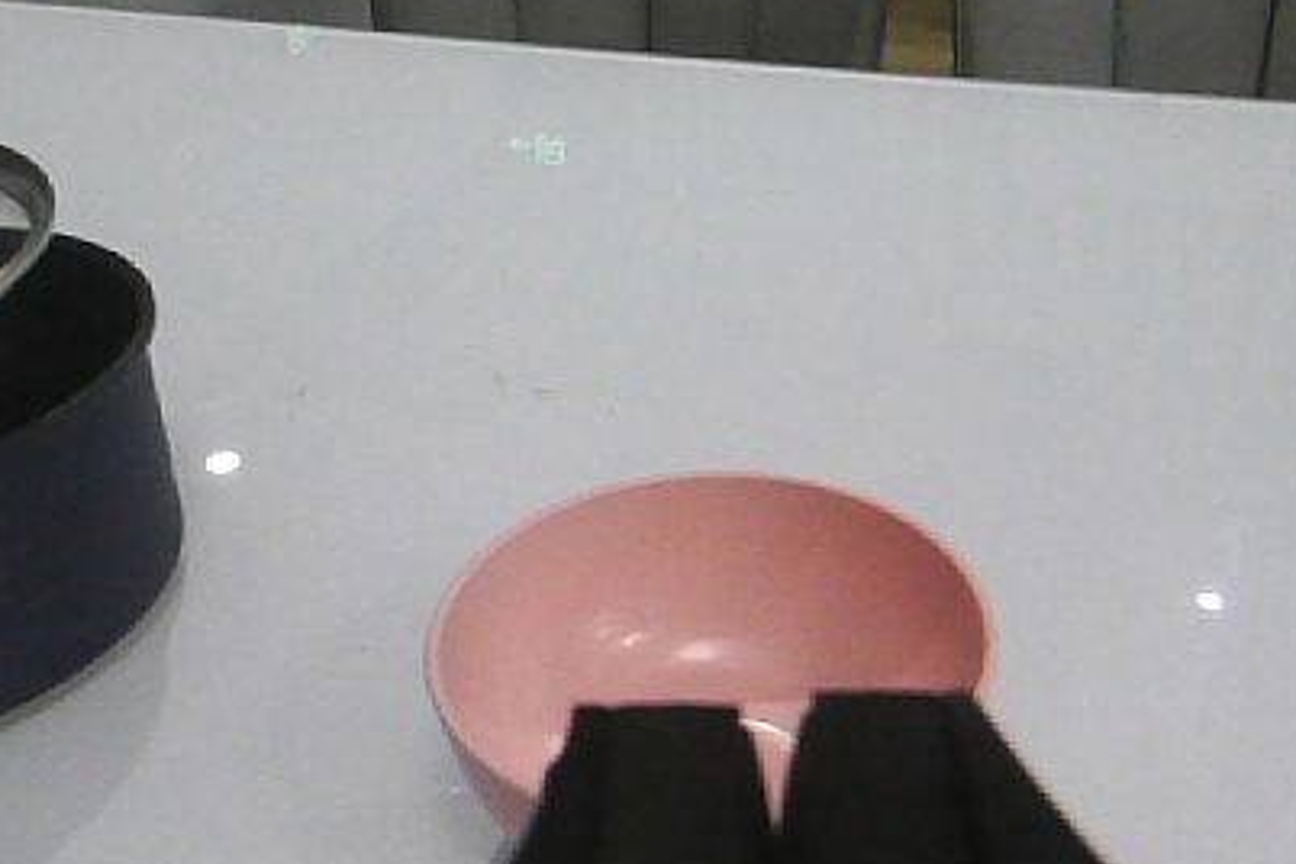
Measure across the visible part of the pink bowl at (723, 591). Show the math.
Physical size ≈ 13.5 cm
Edge pixels: (427, 664), (989, 616)
Apparent size = √((989 − 427)² + (664 − 616)²) = 564 px
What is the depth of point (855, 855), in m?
0.095
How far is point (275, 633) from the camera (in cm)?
47.1
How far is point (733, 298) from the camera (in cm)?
66.5
